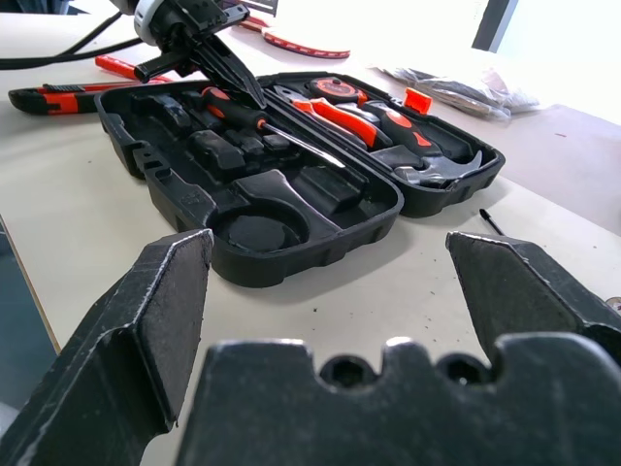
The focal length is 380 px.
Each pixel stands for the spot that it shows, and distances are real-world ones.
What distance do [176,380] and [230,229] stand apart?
0.150 m

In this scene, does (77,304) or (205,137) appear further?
(205,137)

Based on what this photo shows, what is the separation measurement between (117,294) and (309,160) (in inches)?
9.48

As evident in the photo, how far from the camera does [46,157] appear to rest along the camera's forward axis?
27.4cm

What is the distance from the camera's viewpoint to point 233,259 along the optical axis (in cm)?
19.0

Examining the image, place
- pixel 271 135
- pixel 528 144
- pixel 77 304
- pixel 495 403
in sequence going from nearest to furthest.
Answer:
pixel 495 403 → pixel 77 304 → pixel 271 135 → pixel 528 144

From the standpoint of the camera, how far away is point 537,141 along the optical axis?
1.576 feet

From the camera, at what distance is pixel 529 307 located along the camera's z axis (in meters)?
0.068

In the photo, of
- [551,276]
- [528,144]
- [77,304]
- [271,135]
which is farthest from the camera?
[528,144]

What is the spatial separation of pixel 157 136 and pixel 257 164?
0.280 ft

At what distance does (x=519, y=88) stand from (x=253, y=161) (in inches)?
18.37

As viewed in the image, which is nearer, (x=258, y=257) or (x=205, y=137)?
(x=258, y=257)

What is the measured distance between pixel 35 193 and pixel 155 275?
0.226 m

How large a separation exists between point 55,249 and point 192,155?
0.107 metres

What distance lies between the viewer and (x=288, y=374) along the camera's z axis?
0.049m

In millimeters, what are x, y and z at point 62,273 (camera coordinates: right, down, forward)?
(-124, 22, 194)

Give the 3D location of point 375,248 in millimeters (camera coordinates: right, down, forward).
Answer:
(48, 12, 258)

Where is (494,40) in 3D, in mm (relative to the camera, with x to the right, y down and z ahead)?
(431, -431, 861)

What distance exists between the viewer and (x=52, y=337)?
16.7 centimetres

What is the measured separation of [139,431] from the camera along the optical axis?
0.205 ft

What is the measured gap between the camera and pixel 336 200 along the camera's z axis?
25.6 cm

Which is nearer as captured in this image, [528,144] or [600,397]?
[600,397]

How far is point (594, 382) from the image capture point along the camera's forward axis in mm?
47
